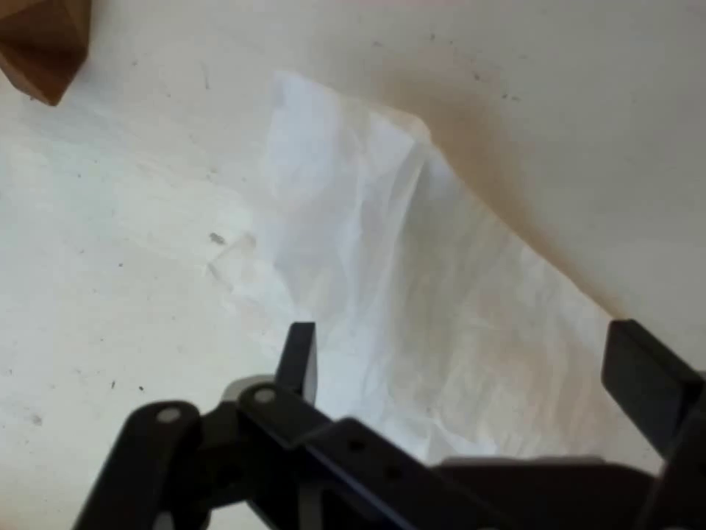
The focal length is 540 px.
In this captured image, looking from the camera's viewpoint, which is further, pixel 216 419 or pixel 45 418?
pixel 45 418

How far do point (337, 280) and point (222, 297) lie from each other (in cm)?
4.7

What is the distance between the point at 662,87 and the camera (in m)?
0.186

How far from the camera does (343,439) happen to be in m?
0.094

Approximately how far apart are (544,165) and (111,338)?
0.174 metres

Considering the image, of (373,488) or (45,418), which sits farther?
(45,418)

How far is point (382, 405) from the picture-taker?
0.646 feet

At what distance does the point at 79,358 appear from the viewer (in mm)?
209

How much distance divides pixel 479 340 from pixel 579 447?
0.069 metres

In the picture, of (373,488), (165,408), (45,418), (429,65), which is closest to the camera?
(373,488)

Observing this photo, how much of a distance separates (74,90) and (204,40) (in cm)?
4.6

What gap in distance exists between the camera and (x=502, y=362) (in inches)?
8.12

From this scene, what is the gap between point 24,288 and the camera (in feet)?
0.652

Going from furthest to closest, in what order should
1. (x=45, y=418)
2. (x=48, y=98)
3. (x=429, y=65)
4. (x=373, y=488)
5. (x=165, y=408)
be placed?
(x=45, y=418) > (x=429, y=65) > (x=48, y=98) > (x=165, y=408) > (x=373, y=488)

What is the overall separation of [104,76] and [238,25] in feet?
0.153

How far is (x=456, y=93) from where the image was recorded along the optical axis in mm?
183

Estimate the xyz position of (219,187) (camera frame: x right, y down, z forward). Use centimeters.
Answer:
(-4.7, -2.7, 19.0)

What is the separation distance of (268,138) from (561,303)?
0.126 metres

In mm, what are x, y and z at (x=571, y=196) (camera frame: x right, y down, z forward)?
(81, -25, 198)

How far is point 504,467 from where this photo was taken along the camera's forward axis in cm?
9.6

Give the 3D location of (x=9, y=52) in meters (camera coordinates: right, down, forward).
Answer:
(-0.098, -0.060, 0.156)

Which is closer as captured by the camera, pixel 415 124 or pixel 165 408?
pixel 165 408

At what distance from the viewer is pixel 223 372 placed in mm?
214
